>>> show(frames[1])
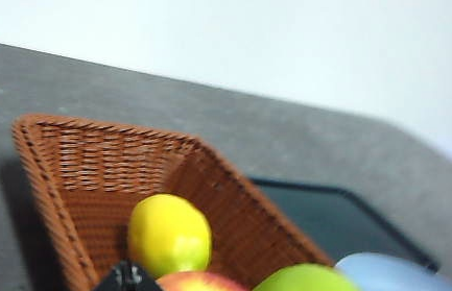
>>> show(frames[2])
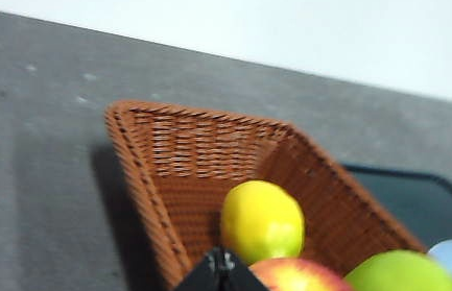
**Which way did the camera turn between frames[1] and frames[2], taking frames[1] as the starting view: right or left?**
Left.

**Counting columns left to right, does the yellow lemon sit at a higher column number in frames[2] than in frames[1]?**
Yes.

